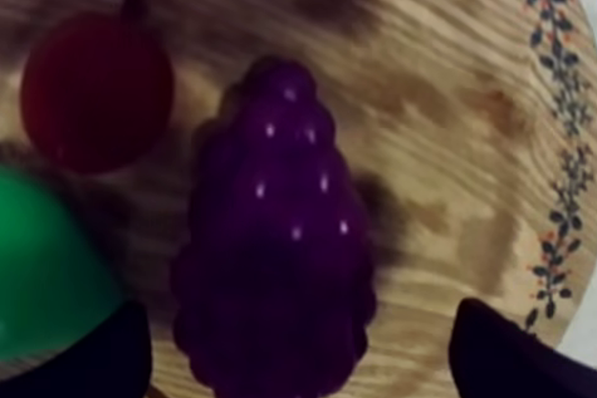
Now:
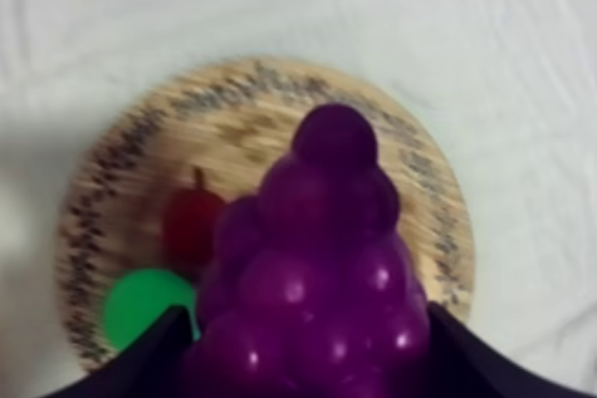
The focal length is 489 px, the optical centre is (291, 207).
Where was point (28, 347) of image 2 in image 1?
out of view
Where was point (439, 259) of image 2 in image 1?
[546, 237]
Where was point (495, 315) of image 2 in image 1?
[589, 337]
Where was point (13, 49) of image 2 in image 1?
out of view
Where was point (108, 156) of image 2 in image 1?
out of view
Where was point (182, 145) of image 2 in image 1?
out of view
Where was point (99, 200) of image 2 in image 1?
out of view
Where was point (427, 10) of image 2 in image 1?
out of view
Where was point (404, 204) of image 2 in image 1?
[517, 125]
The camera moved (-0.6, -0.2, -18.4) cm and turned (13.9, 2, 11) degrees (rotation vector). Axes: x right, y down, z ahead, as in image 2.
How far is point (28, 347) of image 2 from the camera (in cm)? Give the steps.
In image 1: out of view, so can't triangulate
Depth by eye ≈ 33.1 cm
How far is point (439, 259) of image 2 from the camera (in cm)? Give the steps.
In image 1: (546, 237)
Lens distortion: too large to triangulate
Depth by eye ≈ 37.8 cm
